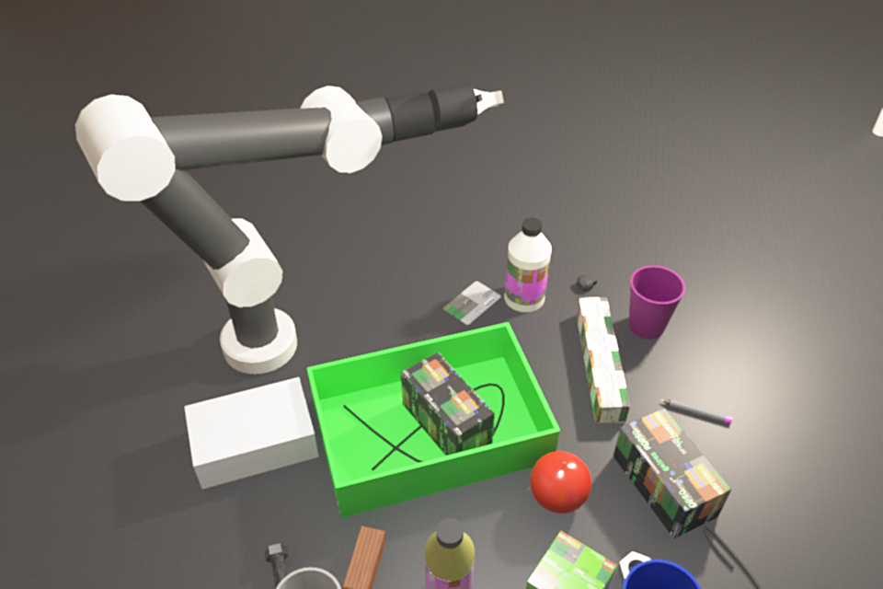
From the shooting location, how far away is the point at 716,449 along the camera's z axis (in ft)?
3.791

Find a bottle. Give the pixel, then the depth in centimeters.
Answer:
(449, 557), 90.7 centimeters

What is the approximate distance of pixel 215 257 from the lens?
3.562ft

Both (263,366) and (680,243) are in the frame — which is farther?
(680,243)

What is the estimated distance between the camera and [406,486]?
3.519 feet

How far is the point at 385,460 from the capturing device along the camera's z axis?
3.737ft

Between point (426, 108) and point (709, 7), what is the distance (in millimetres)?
1217

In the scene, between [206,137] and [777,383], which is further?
[777,383]

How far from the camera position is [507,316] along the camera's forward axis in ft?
4.369

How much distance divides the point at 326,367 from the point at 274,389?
0.079 m

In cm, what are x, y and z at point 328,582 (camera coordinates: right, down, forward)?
(-12.8, 32.7, 94.0)

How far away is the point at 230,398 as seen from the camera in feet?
3.758

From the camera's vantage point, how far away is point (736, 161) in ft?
5.312

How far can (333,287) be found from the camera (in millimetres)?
1376

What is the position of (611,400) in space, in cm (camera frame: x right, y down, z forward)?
(23.9, 15.0, 116.4)

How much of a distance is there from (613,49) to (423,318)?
0.951 metres

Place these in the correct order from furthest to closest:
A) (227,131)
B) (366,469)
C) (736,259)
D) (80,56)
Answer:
1. (80,56)
2. (736,259)
3. (366,469)
4. (227,131)

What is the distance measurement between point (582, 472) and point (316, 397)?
36.8 cm
